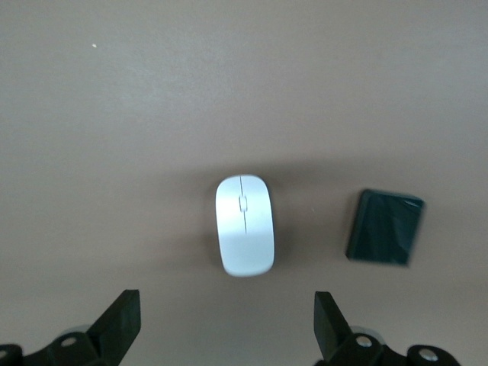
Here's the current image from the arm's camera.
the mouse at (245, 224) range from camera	311 millimeters
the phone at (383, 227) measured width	77 millimeters
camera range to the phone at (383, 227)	336 millimeters
